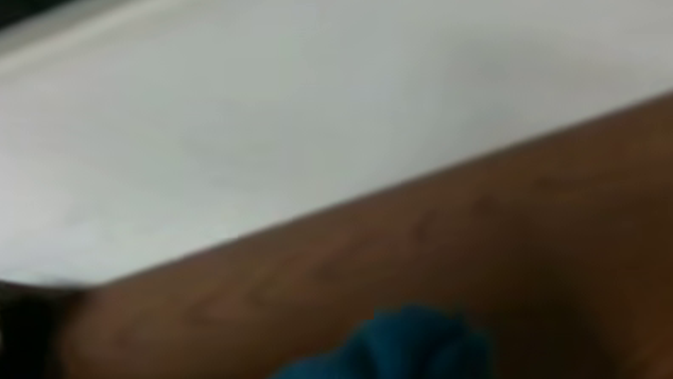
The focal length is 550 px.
Q: What's nearer the camera in this picture, pixel (7, 223) or pixel (373, 34)?
A: pixel (373, 34)
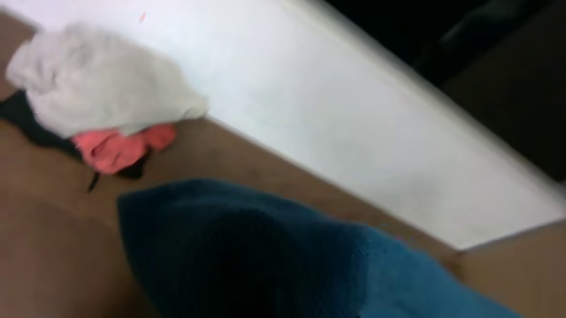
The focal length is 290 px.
Q: What's nearer the camera in this picture, pixel (51, 246) or the white wall at (336, 115)?
A: pixel (51, 246)
